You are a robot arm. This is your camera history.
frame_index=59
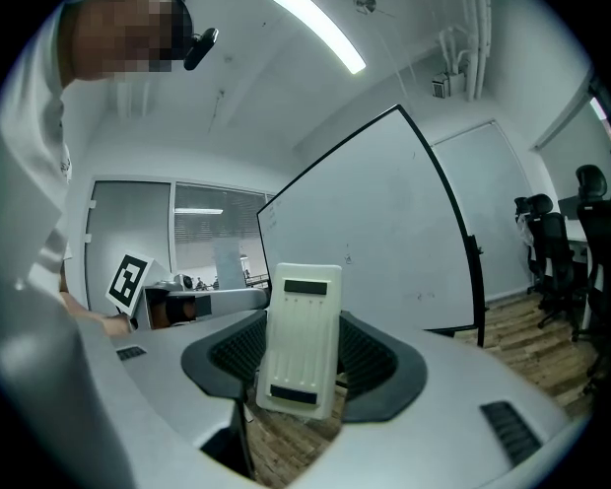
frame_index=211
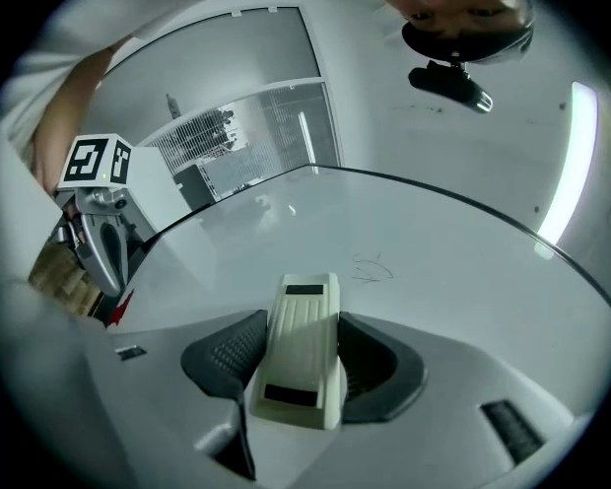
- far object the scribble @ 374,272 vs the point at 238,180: the point at 238,180
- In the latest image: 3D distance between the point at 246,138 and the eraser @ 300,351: 1.52 meters
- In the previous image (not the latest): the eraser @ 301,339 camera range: 0.09 meters
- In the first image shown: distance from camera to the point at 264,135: 2.40 meters
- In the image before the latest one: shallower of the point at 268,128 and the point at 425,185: the point at 425,185
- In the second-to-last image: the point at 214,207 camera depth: 1.63 meters
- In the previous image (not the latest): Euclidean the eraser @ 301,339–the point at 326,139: 3.22 meters
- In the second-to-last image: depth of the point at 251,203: 2.03 meters
